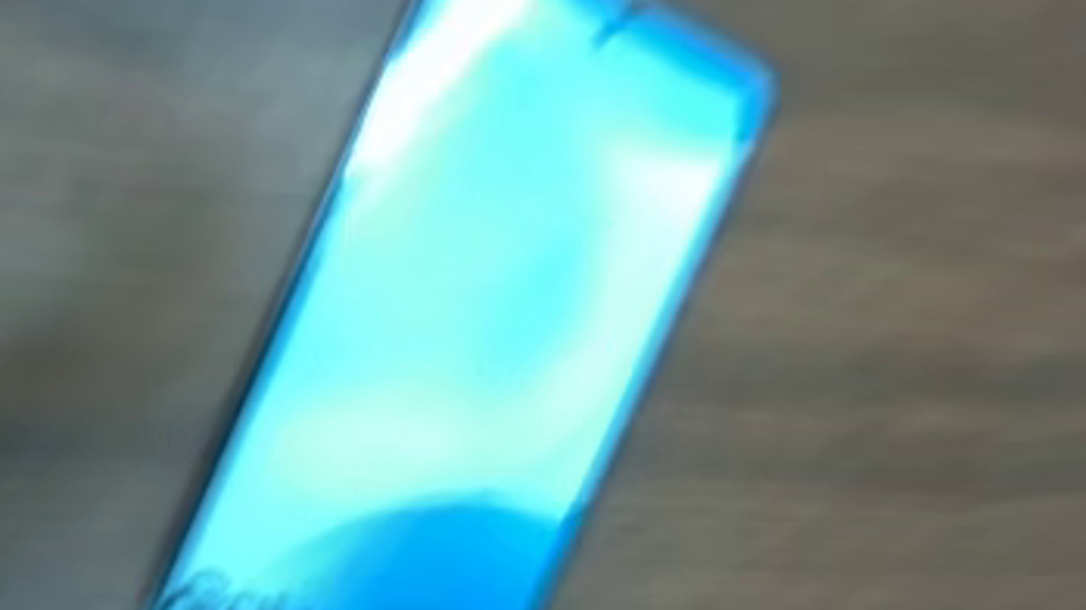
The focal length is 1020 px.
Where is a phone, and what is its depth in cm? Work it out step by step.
Position in the image: (561, 122)
Opposite edges: (290, 274), (624, 426)
Size in the image = √((624 - 290)² + (426 - 274)²) = 367 px
Actual size ≈ 7.6 cm
Distance from the camera = focal length × actual size / size in the image = 1020 × 7.6 / 367 = 21.1 cm
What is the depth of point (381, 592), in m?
0.205
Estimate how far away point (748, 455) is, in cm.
22.9
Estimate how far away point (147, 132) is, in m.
0.191
